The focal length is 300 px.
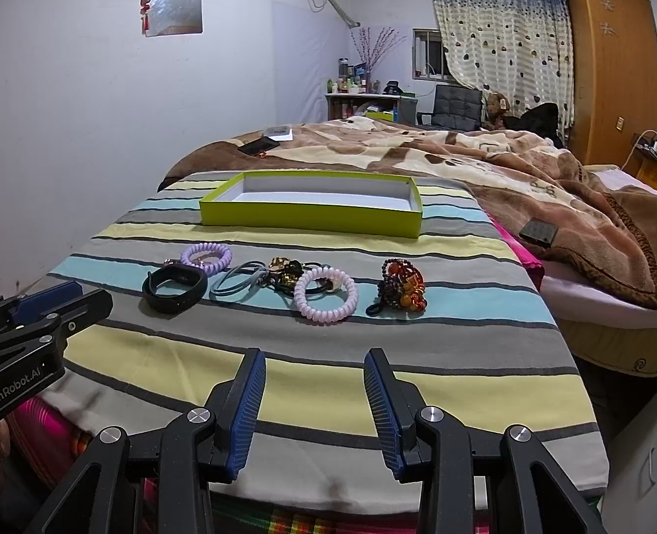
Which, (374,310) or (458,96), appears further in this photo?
(458,96)

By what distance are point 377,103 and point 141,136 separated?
201.7 cm

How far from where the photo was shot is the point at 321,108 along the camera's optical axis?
253.2cm

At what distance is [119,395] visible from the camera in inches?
5.99

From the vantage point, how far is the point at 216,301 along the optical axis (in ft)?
0.80

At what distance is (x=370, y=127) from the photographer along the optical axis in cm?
156.0

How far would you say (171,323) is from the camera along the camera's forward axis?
21.5 cm

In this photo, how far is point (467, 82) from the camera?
205.9 centimetres

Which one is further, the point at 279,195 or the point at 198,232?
the point at 279,195

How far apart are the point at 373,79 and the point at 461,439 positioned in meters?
3.17

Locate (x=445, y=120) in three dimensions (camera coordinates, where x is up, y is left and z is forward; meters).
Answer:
(1.268, -1.021, 2.262)

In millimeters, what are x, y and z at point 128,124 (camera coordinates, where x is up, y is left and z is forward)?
(780, 1050, 1232)

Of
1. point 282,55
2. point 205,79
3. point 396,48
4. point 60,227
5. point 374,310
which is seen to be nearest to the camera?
point 374,310

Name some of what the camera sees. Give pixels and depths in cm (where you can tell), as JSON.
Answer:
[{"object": "purple spiral band", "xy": [206, 254]}, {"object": "black wristband", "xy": [175, 288]}, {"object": "amber bead bracelet", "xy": [401, 288]}, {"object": "pale pink spiral band", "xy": [326, 295]}, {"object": "empty lime-green box", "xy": [312, 216], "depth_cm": 34.8}]

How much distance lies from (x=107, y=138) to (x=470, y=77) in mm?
2699

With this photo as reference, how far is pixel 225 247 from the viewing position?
0.33 m

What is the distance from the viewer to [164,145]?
146.8 centimetres

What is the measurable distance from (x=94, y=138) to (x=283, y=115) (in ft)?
4.84
